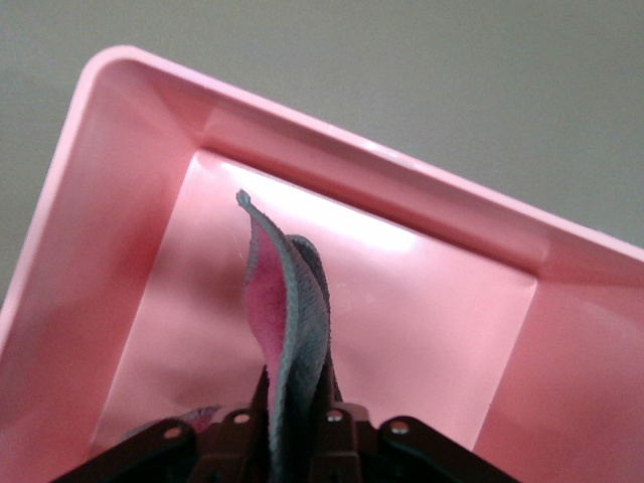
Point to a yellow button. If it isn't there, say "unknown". unknown
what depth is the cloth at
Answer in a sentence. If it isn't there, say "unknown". That's 5.0 inches.
